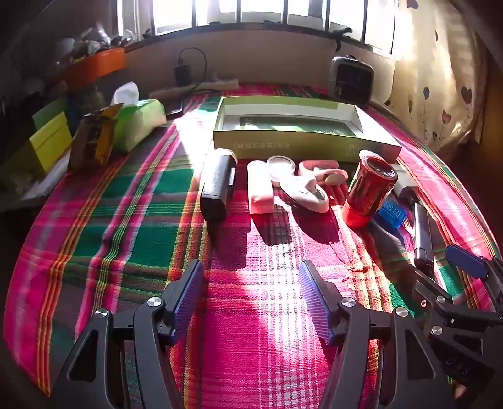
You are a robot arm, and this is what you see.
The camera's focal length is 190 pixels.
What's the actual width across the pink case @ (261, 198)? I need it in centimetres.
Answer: 1.9 cm
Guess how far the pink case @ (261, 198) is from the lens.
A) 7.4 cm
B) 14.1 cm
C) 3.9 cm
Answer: B)
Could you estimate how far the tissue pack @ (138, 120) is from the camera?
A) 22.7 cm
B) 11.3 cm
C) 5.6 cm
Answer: A)
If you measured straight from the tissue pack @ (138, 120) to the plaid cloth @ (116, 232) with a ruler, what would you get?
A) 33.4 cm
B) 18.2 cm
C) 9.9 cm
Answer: B)
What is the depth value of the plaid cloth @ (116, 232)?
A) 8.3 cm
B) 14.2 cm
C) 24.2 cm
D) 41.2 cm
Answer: B)
